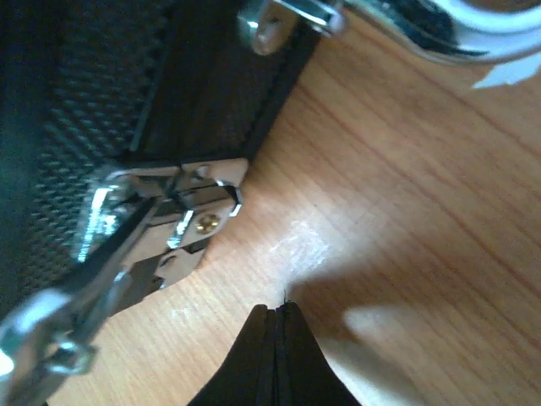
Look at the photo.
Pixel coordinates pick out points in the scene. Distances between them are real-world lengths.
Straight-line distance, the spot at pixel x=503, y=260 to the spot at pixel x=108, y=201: 7.6 cm.
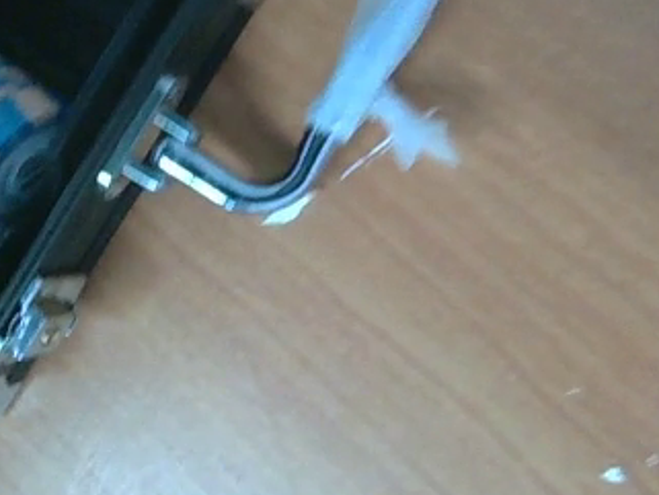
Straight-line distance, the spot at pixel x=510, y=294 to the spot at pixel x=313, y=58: 7.9 cm.
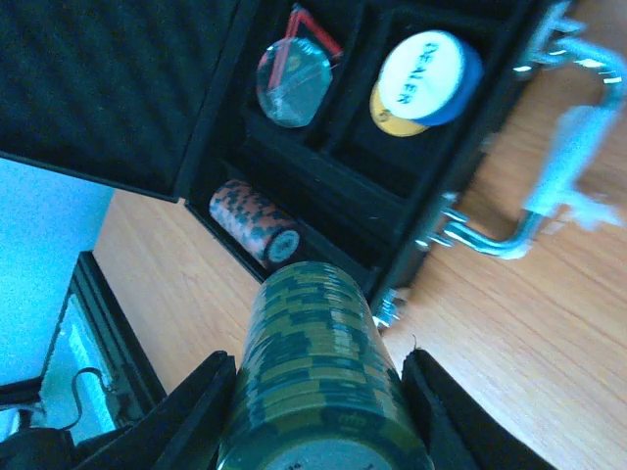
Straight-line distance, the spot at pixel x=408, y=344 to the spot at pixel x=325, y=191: 11.7 cm.
